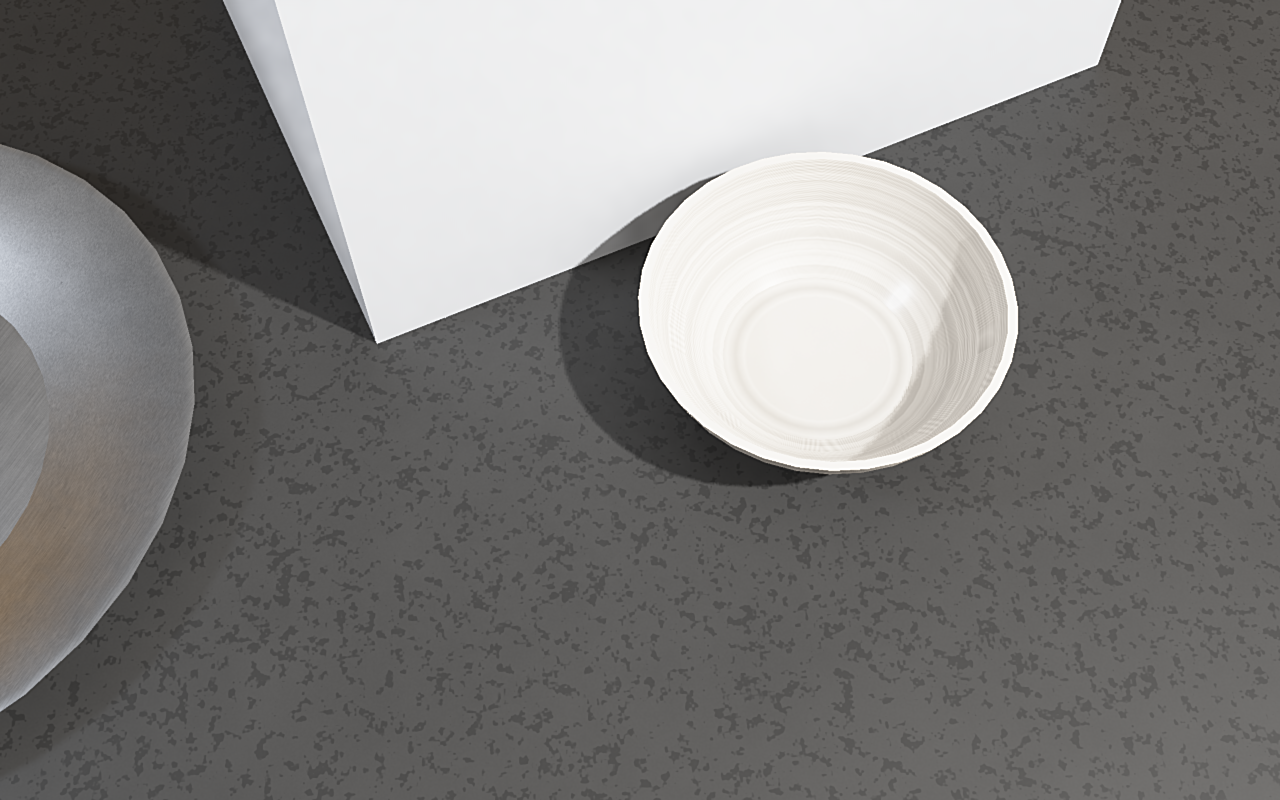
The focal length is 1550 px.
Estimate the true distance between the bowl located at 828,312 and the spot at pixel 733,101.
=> 8.2 centimetres
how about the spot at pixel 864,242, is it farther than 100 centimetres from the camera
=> No
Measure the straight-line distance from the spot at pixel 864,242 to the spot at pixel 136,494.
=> 26.1 centimetres
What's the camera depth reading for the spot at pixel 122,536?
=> 49.2 centimetres
